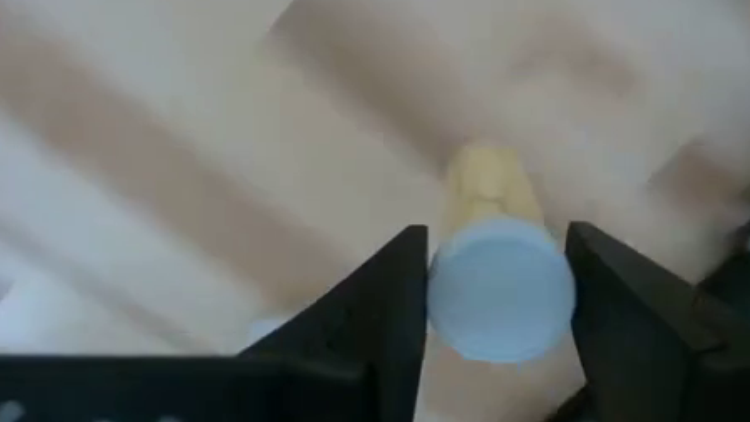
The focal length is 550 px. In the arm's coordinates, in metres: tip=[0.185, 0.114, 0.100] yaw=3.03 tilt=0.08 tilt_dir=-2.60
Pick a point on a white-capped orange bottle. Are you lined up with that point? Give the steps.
White-capped orange bottle: pixel (491, 253)
Spot straight below the gripper: (497, 246)
Offset right in the image ≈ -0.004 m
Offset up in the image ≈ 0.009 m
Image right, in the arm's axes = (cos(yaw), sin(yaw)) = (cos(3.03), sin(3.03)) = (-0.994, 0.111)
Image up, in the arm's axes = (-sin(yaw), cos(yaw)) = (-0.111, -0.994)
Move = offset right × image right + offset up × image up = -0.004 × (-0.994, 0.111) + 0.009 × (-0.111, -0.994) = (0.003, -0.009) m
Target = tip + move = (0.185, 0.114) + (0.003, -0.009) = (0.188, 0.105) m
Length of the move = √(0.003² + (-0.009)²) = 0.009 m
Lined up (within 0.02 m)? 0.009 < 0.02, so yes
